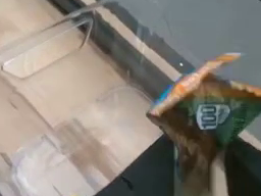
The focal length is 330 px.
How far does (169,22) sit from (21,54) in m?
1.286

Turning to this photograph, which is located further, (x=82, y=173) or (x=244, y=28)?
(x=244, y=28)

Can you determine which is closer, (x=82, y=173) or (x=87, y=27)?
(x=82, y=173)

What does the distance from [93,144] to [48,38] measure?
0.462 ft

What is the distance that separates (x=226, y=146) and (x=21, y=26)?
34.6 cm

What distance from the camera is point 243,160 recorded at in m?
0.083

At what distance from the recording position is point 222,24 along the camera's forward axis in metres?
1.579

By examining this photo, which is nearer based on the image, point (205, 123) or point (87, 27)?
point (205, 123)

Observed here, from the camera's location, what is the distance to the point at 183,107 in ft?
0.310

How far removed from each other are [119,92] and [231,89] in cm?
25.7

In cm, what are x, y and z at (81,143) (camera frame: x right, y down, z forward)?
(-4.5, 4.2, 31.6)

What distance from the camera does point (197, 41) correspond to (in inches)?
59.63

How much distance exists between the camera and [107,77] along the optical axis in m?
0.355

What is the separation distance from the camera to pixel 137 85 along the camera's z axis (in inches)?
13.77

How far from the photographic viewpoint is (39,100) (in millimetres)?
338

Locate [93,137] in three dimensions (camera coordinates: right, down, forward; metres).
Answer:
(-0.034, 0.037, 0.319)

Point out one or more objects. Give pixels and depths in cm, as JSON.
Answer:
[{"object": "held bar", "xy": [213, 109], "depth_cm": 9.3}]

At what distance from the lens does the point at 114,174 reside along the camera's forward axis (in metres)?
0.302
